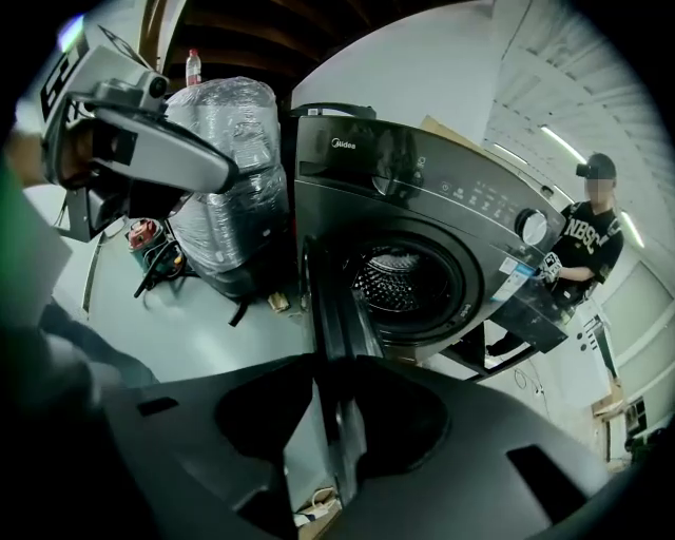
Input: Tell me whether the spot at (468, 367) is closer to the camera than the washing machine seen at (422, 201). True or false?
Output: False.
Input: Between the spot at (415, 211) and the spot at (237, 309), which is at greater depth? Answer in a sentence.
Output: The spot at (237, 309) is further away.
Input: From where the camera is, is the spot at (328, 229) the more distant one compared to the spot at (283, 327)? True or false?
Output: False.
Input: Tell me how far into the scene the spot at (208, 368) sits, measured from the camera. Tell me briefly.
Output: Around 595 millimetres.
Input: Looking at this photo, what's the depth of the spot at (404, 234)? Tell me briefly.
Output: About 298 millimetres from the camera.
